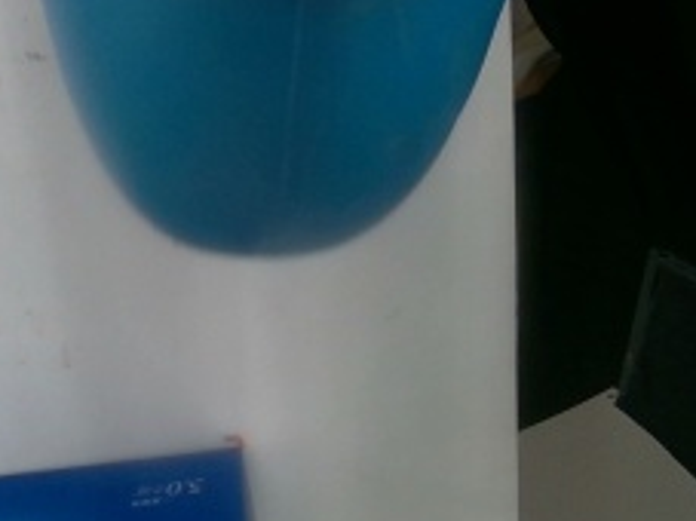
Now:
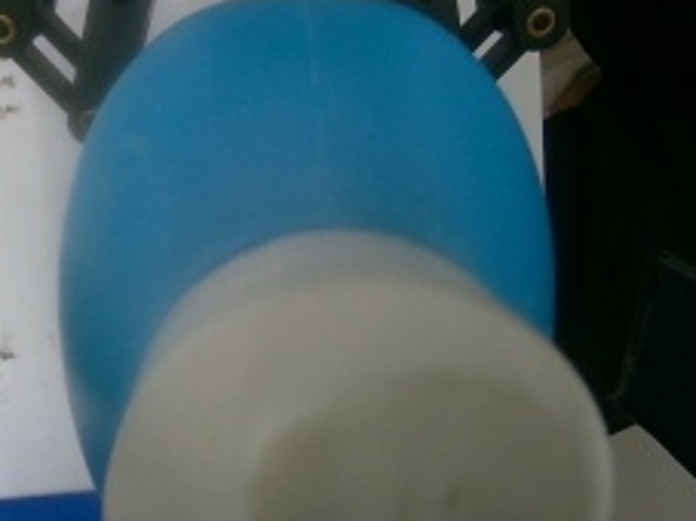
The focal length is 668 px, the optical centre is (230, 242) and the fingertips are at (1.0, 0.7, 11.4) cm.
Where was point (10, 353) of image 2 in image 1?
out of view
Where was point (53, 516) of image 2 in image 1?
[35, 492]
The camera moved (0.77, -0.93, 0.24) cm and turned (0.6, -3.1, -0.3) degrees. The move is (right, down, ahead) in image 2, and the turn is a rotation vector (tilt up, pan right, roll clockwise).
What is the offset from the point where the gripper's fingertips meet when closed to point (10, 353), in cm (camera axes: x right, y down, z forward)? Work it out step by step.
In image 1: out of view, so can't triangulate
Depth by eye ≈ 32.4 cm
Right of the camera = (x − centre x) × depth / focal length = (10 − 230) × 32.4 / 668 = -10.7 cm
Down from the camera = (y − centre y) × depth / focal length = (353 − 242) × 32.4 / 668 = 5.4 cm
From the fingertips = (right, down, depth) − fingertips = (-10.7, 5.4, 32.4) − (1.0, 0.7, 11.4) = (-11.7, 4.7, 21.0) cm
If I closed now, would that point be between the fingertips? no
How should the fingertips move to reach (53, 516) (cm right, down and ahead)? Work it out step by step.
In image 1: (35, 492)
Lens distortion: small
Without the rotation = (35, 492) rotated by (-0.6, 3.1, 0.3) degrees = (72, 495)
Parallax in y = 495 − 516 = -21 px
Pixels from centre = 495 − 242 = 253 px
Depth = (focal length × move down − pixels from centre × move ahead) / parallax = (668 × (-0.93) − 253 × 0.24) / (-21) = (-621.24 − 60.72) / (-21) = -681.96 / (-21) = 32.5 cm
Right of the camera = (x − centre x) × depth / focal length = (53 − 230) × 32.5 / 668 = -8.6 cm
Down from the camera = (y − centre y) × depth / focal length = (516 − 242) × 32.5 / 668 = 13.3 cm
From the fingertips = (right, down, depth) − fingertips = (-8.6, 13.3, 32.5) − (1.0, 0.7, 11.4) = (-9.6, 12.6, 21.1) cm
If I closed now, would that point be between the fingertips? no
